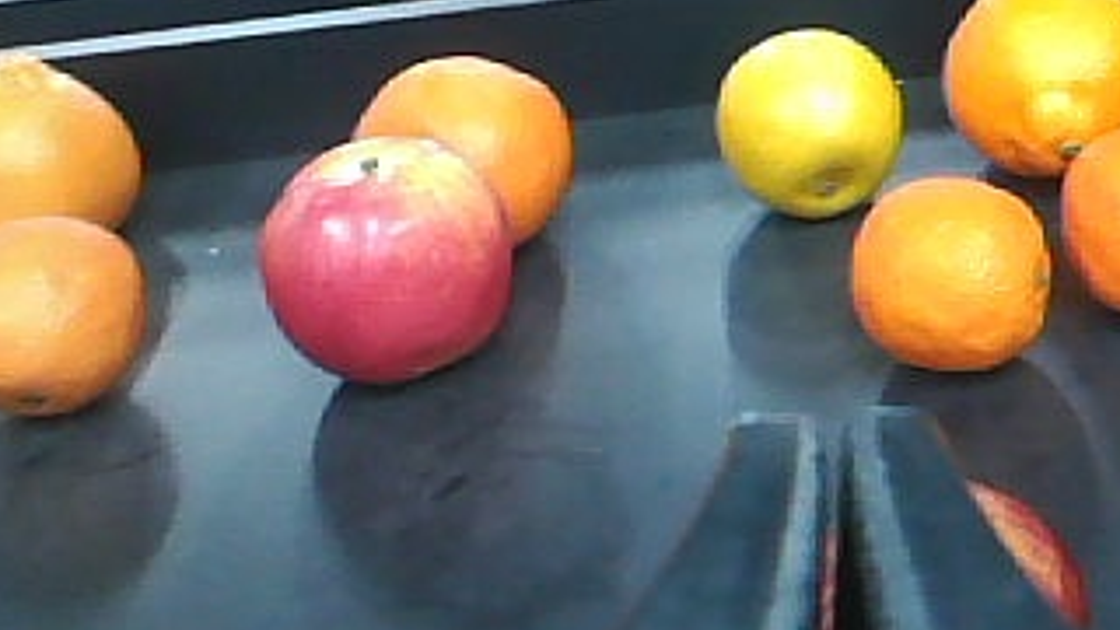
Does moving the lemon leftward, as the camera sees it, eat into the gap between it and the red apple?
yes
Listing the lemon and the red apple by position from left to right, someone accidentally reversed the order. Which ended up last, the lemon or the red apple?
the red apple
